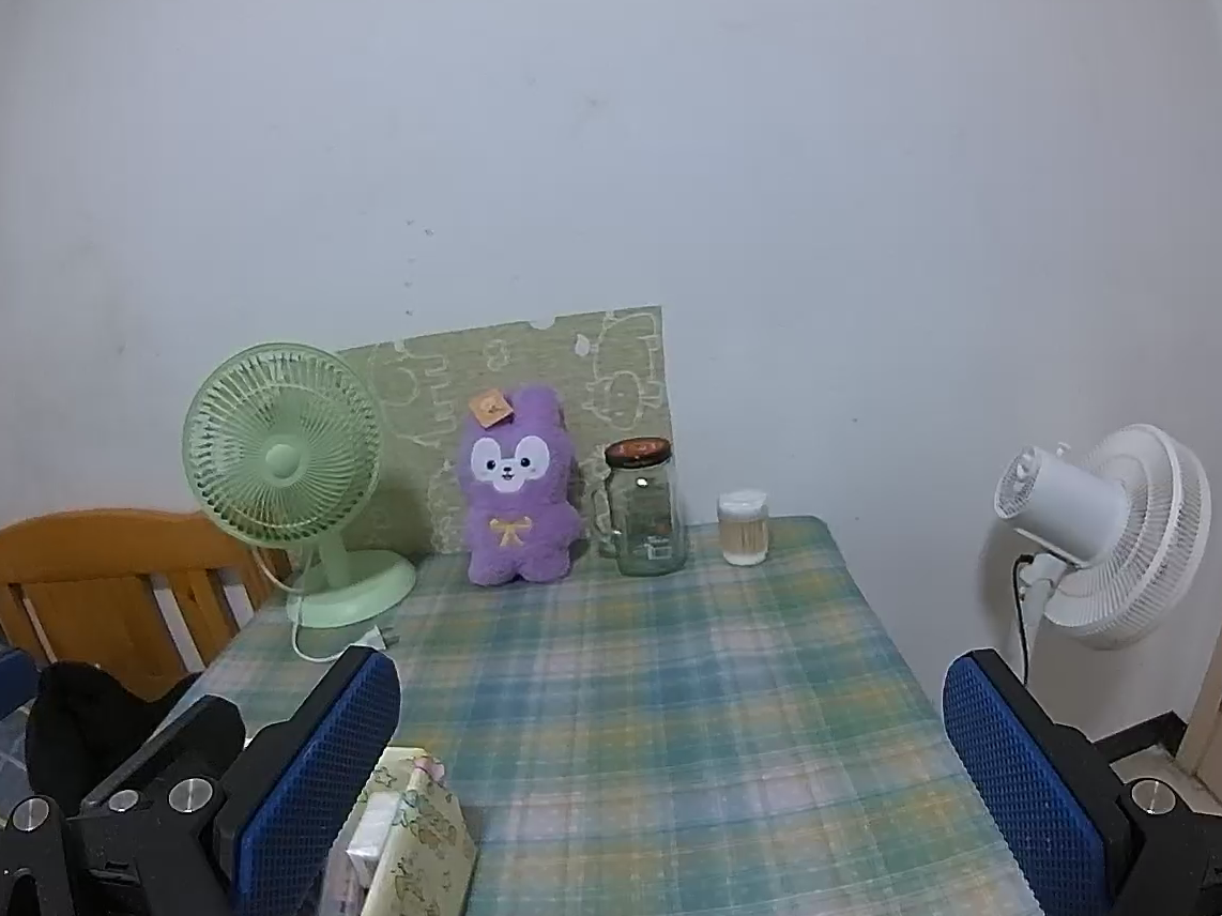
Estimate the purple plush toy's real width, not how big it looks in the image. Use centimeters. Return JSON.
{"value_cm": 12.9}
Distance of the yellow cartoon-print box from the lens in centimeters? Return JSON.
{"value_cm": 25.0}
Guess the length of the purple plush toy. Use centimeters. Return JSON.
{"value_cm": 22.1}
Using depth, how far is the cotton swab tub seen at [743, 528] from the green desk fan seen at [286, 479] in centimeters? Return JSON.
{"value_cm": 47.8}
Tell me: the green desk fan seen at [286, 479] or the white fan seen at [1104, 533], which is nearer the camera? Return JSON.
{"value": "green desk fan"}
